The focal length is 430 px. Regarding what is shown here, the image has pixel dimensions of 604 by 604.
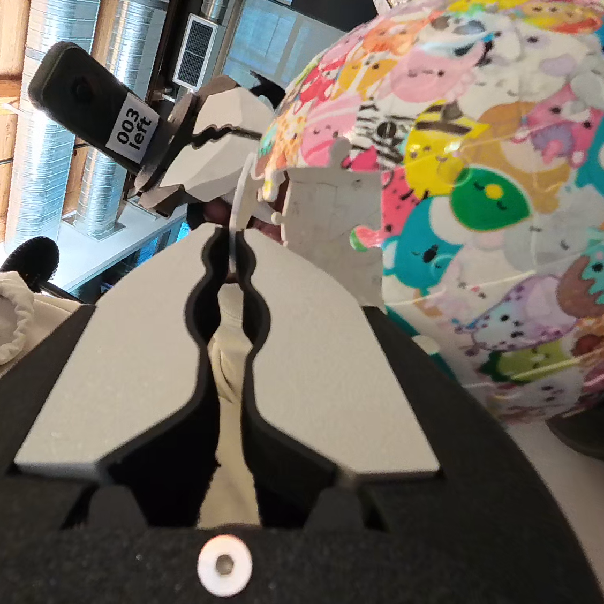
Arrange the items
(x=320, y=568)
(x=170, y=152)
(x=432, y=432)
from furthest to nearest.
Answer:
(x=170, y=152) → (x=432, y=432) → (x=320, y=568)

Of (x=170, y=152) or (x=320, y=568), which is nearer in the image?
(x=320, y=568)

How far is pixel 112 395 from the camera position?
7.0cm

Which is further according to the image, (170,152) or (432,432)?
(170,152)

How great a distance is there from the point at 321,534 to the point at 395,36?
104 mm

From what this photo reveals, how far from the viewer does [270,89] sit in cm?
24.4

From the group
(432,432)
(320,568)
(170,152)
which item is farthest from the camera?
(170,152)

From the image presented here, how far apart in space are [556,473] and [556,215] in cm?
10.5

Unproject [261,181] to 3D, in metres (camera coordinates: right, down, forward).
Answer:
(-0.014, -0.038, 0.132)

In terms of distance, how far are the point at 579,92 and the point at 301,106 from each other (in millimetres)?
58

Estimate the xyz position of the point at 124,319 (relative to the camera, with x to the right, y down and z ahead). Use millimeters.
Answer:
(-37, 3, 85)

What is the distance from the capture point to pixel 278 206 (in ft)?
0.405

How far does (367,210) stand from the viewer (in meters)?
0.097

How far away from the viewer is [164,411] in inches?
2.74

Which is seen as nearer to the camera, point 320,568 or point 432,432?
point 320,568

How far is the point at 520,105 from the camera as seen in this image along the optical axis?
0.088 m

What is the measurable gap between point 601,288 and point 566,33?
0.167 ft

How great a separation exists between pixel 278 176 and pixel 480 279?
0.053 metres

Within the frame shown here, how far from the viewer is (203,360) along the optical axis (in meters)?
0.079

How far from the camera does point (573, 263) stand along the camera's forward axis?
0.091 meters

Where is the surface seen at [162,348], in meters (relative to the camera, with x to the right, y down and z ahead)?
(-0.027, 0.009, 0.080)

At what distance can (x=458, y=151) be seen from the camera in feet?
0.291

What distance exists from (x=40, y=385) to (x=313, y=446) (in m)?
0.047
